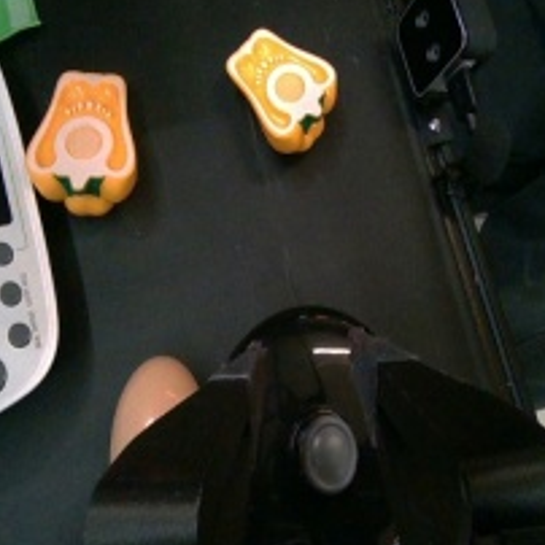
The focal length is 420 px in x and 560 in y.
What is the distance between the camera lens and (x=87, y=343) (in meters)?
0.221

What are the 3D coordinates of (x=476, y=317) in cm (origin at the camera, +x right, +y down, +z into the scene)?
(12.9, 2.1, 25.8)

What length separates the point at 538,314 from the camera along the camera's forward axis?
1.421ft

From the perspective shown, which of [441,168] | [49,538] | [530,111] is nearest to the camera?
[49,538]

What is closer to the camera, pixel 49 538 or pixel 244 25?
pixel 49 538

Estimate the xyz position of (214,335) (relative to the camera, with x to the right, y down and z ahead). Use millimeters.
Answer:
(-31, 26, 231)

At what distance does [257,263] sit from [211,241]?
0.027 meters

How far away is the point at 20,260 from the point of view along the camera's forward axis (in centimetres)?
20.1

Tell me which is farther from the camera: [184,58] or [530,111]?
[530,111]

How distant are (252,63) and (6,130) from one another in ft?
0.429

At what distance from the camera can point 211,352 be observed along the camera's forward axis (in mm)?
229

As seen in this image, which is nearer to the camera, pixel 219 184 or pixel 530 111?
pixel 219 184

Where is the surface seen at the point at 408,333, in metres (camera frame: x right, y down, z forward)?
(0.082, 0.027, 0.248)

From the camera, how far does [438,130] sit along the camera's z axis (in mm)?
272

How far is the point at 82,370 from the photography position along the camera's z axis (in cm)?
21.8

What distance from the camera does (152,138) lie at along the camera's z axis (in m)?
0.249

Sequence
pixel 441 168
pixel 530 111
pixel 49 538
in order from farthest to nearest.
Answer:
1. pixel 530 111
2. pixel 441 168
3. pixel 49 538

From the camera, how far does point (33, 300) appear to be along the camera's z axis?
0.198m

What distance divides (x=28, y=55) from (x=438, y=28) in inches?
9.45

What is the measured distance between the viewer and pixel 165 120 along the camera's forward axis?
253mm

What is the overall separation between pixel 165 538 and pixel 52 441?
6.58 inches

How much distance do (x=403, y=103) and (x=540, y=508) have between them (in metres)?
0.247

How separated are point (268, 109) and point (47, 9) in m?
0.135
